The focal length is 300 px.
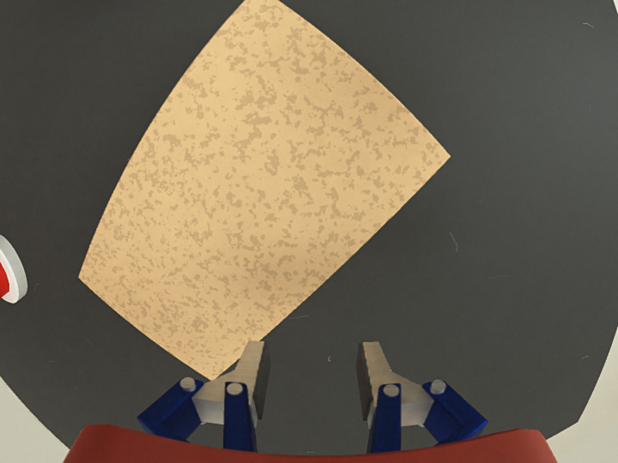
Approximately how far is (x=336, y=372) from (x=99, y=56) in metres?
0.35

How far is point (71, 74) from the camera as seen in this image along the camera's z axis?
0.17 meters

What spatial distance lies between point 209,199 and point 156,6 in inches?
6.33

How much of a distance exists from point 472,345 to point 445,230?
133 mm

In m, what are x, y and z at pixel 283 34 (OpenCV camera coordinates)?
(-0.011, -0.087, 0.114)

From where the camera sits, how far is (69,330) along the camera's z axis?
27.7 centimetres

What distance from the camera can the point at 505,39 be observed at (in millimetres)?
157

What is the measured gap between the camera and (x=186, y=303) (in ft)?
0.55

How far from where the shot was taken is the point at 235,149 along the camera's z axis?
134 mm

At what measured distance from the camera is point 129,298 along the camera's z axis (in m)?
0.17

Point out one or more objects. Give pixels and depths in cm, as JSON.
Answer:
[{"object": "box", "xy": [253, 187], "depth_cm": 14.1}]

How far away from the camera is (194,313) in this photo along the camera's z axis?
0.557 feet

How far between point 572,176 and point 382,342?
8.92 inches

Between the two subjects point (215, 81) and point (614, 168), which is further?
point (614, 168)

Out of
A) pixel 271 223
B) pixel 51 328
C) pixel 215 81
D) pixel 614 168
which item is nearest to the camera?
pixel 215 81

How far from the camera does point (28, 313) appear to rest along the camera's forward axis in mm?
276

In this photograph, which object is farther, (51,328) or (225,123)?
(51,328)

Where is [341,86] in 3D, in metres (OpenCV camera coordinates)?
(0.014, -0.064, 0.122)
